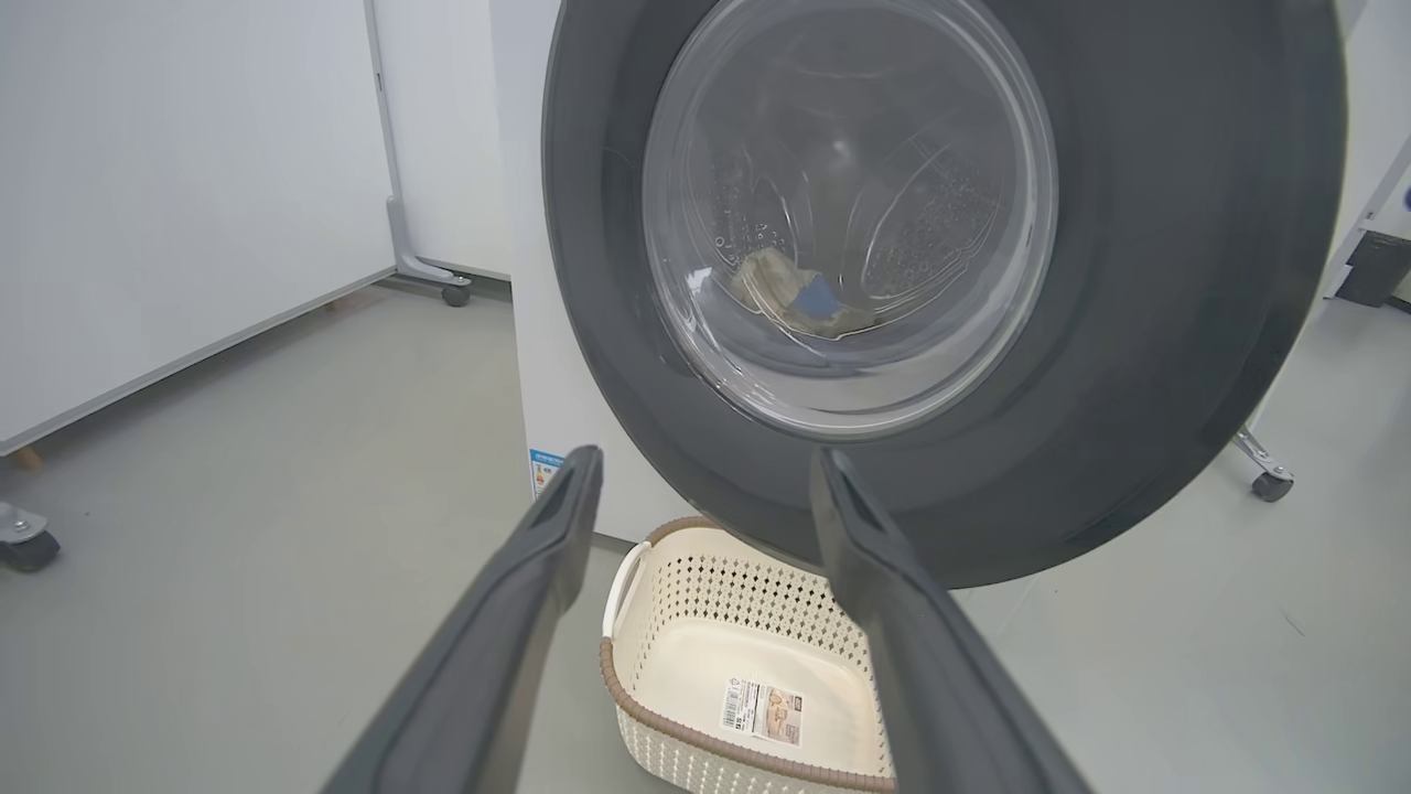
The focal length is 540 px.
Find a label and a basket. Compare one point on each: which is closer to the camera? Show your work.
Label: at (762, 712), depth ≈ 53.2 cm
Basket: at (722, 619), depth ≈ 60.7 cm
Compare the depths: 53.2 < 60.7
Answer: label
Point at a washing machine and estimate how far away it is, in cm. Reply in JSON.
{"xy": [923, 229], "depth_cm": 45.1}
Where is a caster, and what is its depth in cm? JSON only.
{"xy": [1271, 489], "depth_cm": 92.0}
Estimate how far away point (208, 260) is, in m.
0.911
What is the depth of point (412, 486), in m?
0.768
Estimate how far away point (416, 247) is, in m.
1.435
